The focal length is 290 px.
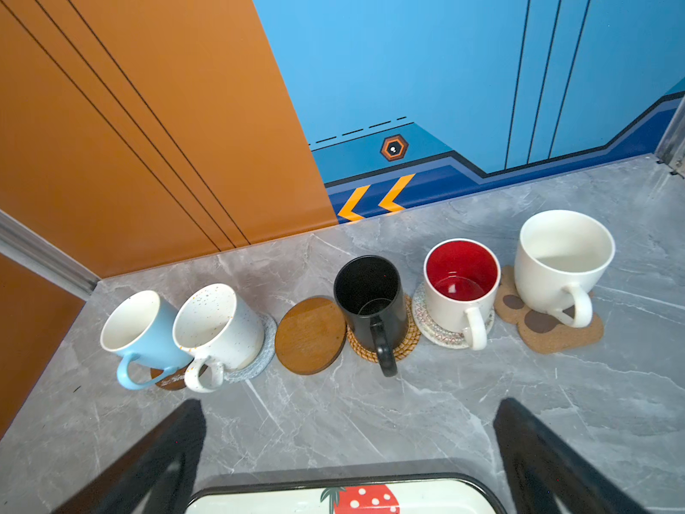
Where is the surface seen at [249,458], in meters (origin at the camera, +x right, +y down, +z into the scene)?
(-0.113, 0.231, 0.365)

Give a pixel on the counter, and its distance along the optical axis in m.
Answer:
[442, 401], 0.338 m

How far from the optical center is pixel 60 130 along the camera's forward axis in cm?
45.3

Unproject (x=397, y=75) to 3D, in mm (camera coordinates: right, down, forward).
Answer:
(79, -239, 395)

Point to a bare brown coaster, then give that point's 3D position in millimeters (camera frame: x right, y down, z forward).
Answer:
(310, 335), at (-46, 107, 428)

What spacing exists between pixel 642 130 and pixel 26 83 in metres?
0.930

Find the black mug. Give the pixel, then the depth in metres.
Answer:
[372,298], 0.418 metres

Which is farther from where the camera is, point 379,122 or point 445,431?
point 379,122

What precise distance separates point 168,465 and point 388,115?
1.492ft

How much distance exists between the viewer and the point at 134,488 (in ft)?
0.222

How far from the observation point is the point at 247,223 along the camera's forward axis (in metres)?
0.596

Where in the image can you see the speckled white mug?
(219, 329)

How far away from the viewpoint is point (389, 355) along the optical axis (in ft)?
1.014

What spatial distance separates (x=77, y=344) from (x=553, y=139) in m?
0.932

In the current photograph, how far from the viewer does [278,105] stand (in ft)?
1.395

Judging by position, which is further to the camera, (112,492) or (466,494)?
(466,494)

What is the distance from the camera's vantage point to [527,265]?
0.989ft

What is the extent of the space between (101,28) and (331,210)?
0.388m

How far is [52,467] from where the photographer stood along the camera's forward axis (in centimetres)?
43.9

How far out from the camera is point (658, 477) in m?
0.253

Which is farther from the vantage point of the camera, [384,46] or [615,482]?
[384,46]
